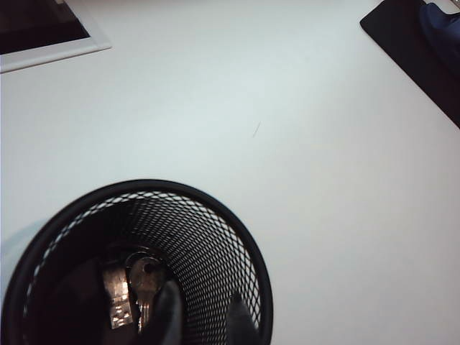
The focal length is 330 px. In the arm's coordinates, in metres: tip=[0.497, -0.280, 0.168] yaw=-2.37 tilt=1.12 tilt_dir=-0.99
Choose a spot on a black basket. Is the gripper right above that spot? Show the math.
Black basket: at (208, 249)
Spot straight below the gripper: (138, 344)
Gap right in the image ~ 0.016 m
Gap up in the image ~ 0.036 m
Image right, in the arm's axes = (cos(yaw), sin(yaw)) = (cos(-2.37), sin(-2.37)) = (-0.717, -0.697)
Image up, in the arm's axes = (-sin(yaw), cos(yaw)) = (0.697, -0.717)
Move = gap right * image right + gap up * image up = 0.016 * (-0.717, -0.697) + 0.036 * (0.697, -0.717) = (0.014, -0.037) m
Target = tip + move = (0.497, -0.280) + (0.014, -0.037) = (0.511, -0.317) m
Distance to move = sqrt(0.014**2 + (-0.037)**2) = 0.040 m
Lined up (within 0.02 m)? 0.040 >= 0.02, so no
